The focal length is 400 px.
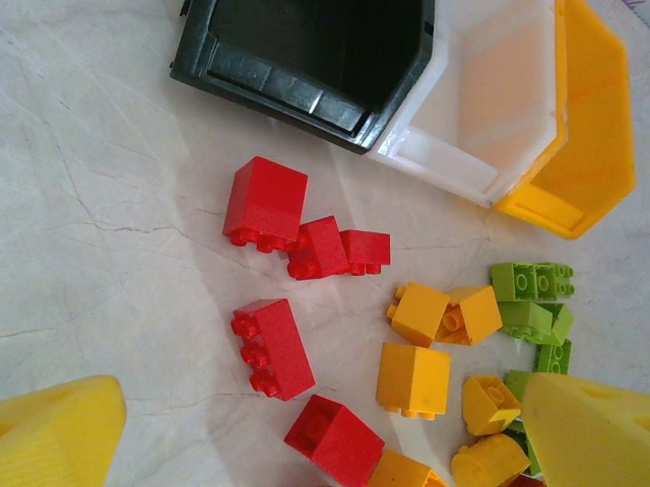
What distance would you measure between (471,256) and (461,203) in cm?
4.5

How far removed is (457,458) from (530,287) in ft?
0.49

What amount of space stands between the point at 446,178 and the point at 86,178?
21.8 centimetres

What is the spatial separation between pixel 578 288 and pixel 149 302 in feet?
1.37

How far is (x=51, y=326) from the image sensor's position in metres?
0.18

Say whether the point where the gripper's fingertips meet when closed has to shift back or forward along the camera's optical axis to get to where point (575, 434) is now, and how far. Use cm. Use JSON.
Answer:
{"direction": "back", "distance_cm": 1.7}

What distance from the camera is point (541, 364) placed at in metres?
0.35

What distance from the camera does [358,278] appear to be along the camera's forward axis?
0.27 m

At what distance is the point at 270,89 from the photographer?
21.0 cm

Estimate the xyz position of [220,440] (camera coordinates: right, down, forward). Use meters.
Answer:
(-0.052, 0.103, 0.208)

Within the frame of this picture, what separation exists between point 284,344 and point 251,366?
0.04 metres

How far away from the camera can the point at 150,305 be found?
0.20m

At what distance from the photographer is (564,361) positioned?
1.190ft

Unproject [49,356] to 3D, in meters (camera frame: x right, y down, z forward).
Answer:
(-0.119, 0.049, 0.174)

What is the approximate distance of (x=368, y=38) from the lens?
265 mm

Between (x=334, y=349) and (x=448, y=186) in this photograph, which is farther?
(x=448, y=186)

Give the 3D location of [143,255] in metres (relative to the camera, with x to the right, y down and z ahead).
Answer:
(-0.088, 0.005, 0.200)

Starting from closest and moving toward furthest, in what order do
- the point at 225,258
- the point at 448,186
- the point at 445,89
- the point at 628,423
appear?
the point at 628,423
the point at 225,258
the point at 448,186
the point at 445,89

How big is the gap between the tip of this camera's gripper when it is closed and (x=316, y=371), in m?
0.15

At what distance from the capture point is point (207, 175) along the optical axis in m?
0.22

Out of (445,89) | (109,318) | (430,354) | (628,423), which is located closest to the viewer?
(628,423)

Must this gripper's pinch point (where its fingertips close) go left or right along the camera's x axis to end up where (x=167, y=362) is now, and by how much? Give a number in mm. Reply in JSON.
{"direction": "left", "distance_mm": 77}

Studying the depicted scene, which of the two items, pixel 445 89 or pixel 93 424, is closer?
pixel 93 424

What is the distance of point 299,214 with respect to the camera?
0.21 m

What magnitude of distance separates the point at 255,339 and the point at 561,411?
152mm

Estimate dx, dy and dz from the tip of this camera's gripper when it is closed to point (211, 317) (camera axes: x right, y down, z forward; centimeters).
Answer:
(-5.8, 0.4, 12.1)

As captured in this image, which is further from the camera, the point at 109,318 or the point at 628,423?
the point at 109,318
